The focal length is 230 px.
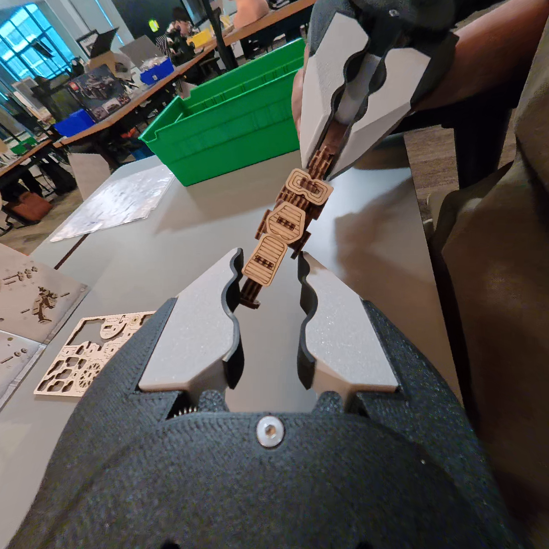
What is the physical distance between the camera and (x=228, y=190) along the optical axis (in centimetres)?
38.5

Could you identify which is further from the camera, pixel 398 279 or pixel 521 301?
pixel 398 279

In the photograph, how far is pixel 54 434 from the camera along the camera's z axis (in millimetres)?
213

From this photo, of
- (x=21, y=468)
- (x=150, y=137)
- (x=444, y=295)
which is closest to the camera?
(x=444, y=295)

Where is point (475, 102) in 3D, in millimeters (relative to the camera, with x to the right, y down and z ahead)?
(221, -189, 254)

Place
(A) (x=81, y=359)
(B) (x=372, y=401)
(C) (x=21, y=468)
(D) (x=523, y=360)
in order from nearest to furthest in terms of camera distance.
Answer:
(B) (x=372, y=401), (D) (x=523, y=360), (C) (x=21, y=468), (A) (x=81, y=359)

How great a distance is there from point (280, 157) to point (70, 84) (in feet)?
7.609

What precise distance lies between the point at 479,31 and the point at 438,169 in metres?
1.300

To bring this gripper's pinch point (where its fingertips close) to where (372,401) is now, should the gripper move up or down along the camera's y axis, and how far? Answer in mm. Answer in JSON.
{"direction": "down", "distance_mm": 47}

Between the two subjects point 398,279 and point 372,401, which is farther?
point 398,279

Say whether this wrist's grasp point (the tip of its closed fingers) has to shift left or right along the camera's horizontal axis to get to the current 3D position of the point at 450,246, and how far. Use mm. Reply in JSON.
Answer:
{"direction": "right", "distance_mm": 119}

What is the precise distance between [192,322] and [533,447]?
0.169 m

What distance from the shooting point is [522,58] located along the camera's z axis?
0.215 metres

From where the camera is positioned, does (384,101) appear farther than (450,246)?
No

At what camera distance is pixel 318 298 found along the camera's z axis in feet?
0.311

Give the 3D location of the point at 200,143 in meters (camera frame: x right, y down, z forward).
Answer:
(-0.123, -0.216, 0.379)

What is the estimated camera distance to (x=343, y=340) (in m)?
0.077

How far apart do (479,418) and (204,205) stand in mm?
396

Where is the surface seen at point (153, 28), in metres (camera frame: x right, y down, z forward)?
(-2.370, -4.832, 4.529)

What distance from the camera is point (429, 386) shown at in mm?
63

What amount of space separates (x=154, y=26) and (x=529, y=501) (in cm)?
706.3

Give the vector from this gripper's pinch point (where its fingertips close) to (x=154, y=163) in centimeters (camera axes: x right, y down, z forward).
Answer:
(-32.1, -28.3, 46.2)

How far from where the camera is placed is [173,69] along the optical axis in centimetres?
241.0

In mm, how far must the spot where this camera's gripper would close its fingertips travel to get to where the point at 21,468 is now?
296

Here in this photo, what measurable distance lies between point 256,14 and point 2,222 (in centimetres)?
496.3

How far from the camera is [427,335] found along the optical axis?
0.160m

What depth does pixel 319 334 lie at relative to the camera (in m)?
0.079
